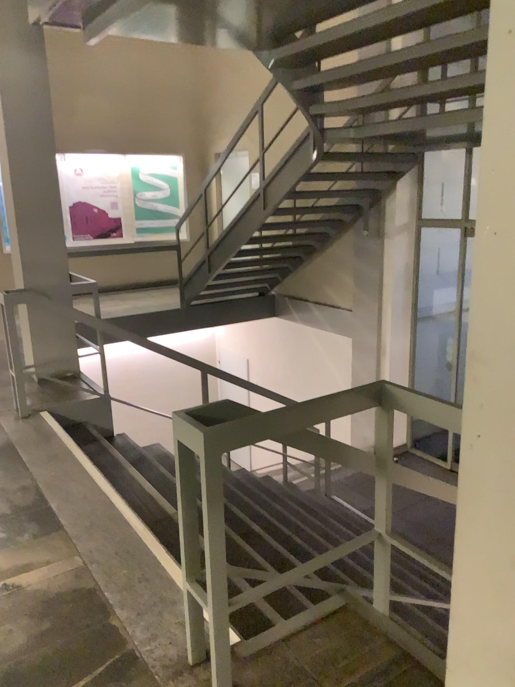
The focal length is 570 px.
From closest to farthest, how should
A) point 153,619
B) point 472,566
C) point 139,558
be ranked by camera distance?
point 472,566, point 153,619, point 139,558

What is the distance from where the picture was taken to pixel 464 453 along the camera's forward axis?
1.17 metres

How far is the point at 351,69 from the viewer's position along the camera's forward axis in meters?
3.99

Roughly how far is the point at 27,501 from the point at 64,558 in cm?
61

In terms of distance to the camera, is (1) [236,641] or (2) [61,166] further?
(2) [61,166]

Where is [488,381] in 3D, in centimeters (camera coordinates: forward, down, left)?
(109, 9, -45)

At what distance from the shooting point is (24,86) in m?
4.49

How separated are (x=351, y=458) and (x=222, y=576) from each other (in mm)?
632

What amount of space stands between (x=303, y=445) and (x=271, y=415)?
0.52ft

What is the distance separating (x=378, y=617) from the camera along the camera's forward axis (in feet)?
6.62

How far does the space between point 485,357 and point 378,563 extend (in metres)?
1.13

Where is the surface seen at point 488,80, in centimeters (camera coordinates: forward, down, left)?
(100, -45, -41)

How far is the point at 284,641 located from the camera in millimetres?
2014

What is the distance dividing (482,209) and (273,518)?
3.22 metres

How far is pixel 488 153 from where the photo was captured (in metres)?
1.03

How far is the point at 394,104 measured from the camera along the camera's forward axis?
4.12 meters

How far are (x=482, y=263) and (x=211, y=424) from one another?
0.95m

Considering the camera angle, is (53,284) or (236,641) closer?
(236,641)

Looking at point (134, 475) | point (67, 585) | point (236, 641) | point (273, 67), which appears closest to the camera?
point (236, 641)

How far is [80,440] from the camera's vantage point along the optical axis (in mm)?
3877

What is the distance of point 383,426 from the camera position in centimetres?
195

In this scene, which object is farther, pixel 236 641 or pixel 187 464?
pixel 236 641

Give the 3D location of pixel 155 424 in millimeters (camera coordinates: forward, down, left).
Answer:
(4613, 715, 818)
